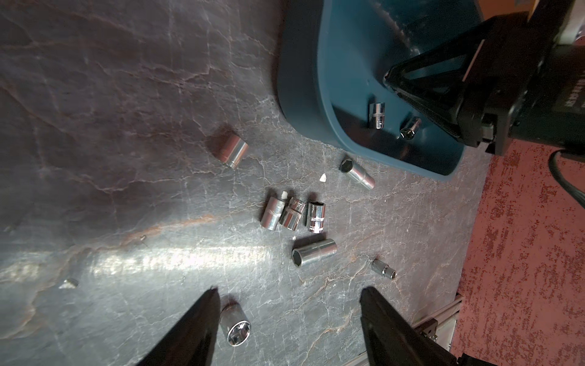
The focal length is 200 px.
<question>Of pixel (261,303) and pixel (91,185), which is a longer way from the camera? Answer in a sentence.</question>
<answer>Depth comparison of pixel (261,303) and pixel (91,185): the farther is pixel (261,303).</answer>
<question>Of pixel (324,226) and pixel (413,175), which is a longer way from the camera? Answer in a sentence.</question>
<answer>Depth comparison of pixel (324,226) and pixel (413,175): the farther is pixel (413,175).</answer>
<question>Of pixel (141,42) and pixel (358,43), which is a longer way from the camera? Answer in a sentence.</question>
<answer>Depth comparison of pixel (141,42) and pixel (358,43): the farther is pixel (358,43).</answer>
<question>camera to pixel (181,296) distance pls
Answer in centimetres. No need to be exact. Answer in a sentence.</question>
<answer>In this image, the depth of pixel (181,296) is roughly 15 cm.</answer>
